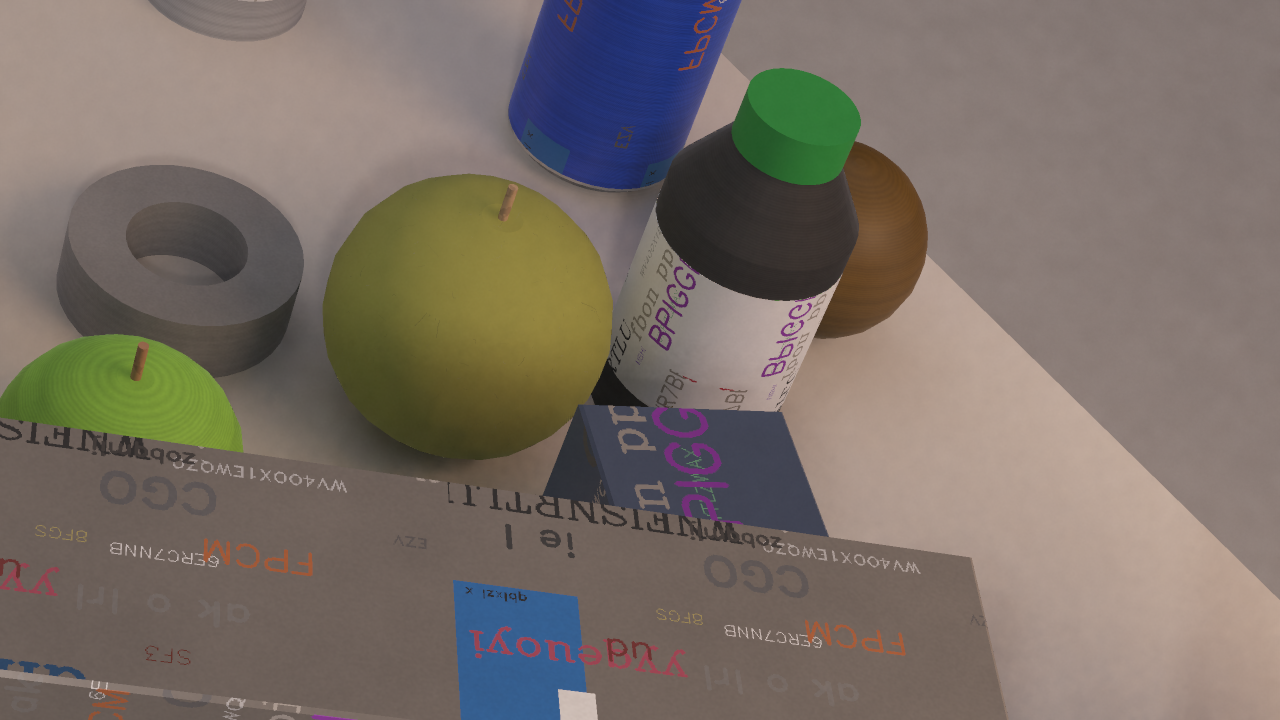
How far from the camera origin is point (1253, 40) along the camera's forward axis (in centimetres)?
226.0

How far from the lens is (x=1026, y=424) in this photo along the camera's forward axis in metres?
0.835

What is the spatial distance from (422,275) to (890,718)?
0.881 ft

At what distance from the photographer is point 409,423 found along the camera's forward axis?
28.53 inches

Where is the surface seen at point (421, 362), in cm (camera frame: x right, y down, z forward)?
(-5.3, 0.1, 71.2)

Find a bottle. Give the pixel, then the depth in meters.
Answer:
[739, 255], 0.732 meters

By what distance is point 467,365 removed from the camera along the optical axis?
2.333ft

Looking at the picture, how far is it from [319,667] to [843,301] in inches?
14.86

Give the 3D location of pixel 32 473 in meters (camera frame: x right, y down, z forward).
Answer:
(-0.095, 0.018, 0.457)

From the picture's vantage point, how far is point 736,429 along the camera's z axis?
2.270 ft

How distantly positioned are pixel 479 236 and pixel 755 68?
133.4 centimetres

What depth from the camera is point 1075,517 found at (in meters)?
0.812

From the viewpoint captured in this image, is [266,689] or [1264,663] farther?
[1264,663]

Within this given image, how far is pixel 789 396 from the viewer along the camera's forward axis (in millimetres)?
814

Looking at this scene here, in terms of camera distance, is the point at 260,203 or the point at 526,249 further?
the point at 260,203

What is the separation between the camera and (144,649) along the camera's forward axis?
0.438 m

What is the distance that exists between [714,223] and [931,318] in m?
0.143

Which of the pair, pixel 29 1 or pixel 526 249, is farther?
pixel 29 1
